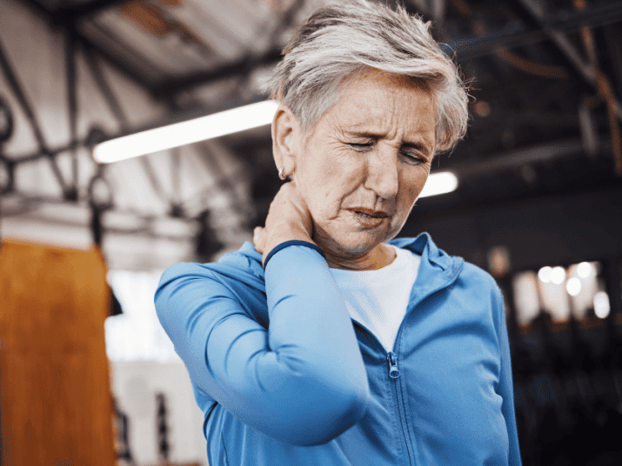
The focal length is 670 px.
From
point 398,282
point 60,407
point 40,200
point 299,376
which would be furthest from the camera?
point 40,200

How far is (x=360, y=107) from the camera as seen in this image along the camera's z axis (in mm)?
886

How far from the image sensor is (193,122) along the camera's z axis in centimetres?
443

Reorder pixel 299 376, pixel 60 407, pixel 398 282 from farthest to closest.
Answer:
pixel 60 407
pixel 398 282
pixel 299 376

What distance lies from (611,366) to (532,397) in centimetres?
92

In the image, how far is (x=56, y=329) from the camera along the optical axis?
6.06 meters

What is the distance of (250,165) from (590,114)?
6.65 meters

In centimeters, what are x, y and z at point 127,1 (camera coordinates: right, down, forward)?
(-218, -276, 793)

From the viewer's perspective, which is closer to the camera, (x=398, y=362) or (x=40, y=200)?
(x=398, y=362)

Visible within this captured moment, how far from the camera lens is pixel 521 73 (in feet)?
23.9

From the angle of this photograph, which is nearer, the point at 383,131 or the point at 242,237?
the point at 383,131

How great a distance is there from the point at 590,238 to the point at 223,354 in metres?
11.4

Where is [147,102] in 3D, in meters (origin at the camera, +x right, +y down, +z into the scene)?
(-2.39, -1.91, 9.76)

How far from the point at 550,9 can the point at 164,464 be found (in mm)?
6029

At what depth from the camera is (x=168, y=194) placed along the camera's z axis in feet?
32.5

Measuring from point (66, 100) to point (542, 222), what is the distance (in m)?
7.78

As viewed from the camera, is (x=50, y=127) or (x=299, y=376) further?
(x=50, y=127)

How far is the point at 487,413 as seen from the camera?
97 cm

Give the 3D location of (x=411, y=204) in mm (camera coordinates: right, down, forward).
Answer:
(141, -40, 951)

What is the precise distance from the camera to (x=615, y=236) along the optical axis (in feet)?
36.1

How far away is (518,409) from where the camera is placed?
7187 mm

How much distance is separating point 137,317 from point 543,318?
201 inches

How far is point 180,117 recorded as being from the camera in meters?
4.45
